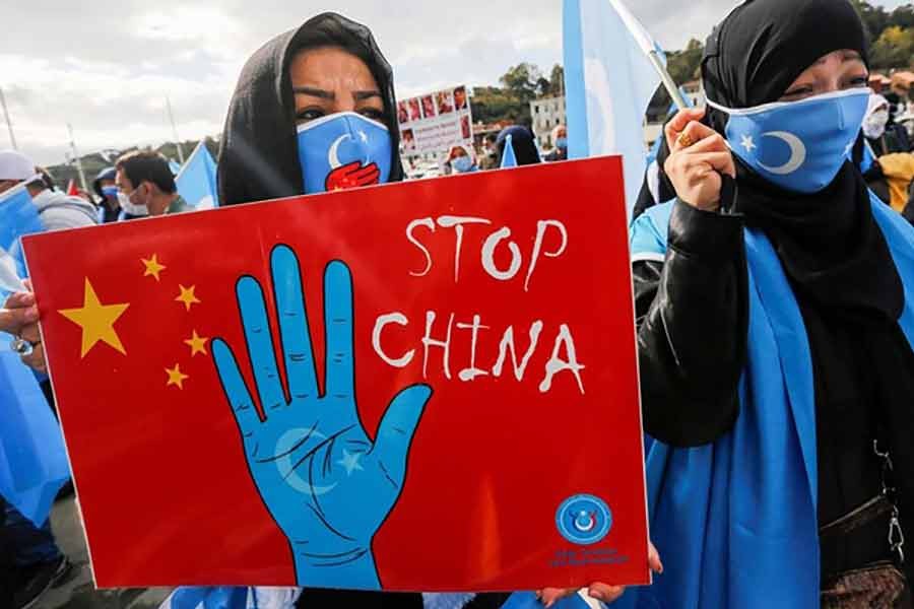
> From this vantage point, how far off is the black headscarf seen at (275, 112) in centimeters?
96.2 centimeters
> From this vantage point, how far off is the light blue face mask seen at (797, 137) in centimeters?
92.4 centimeters
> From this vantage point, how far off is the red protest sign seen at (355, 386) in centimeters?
79.2 centimeters
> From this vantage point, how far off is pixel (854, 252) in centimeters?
95.3 centimeters
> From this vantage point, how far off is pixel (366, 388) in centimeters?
79.1 centimeters
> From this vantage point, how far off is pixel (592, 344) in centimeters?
74.6 centimeters
